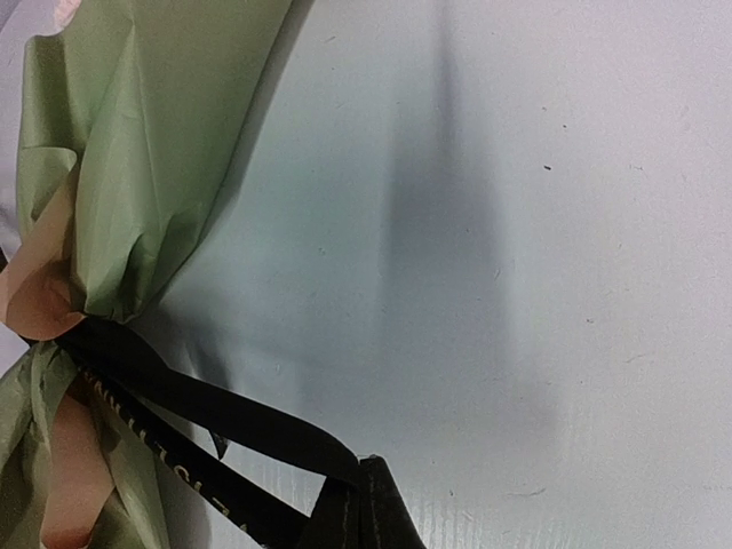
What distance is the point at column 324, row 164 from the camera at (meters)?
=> I'd say 0.179m.
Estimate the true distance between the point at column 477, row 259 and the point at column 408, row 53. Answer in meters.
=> Estimated: 0.114m.
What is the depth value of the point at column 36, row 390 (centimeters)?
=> The depth is 13.0cm.
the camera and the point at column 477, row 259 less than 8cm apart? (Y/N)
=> N
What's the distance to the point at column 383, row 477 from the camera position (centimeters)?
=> That's 7.5cm.
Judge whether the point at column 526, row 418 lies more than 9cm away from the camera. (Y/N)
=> Y
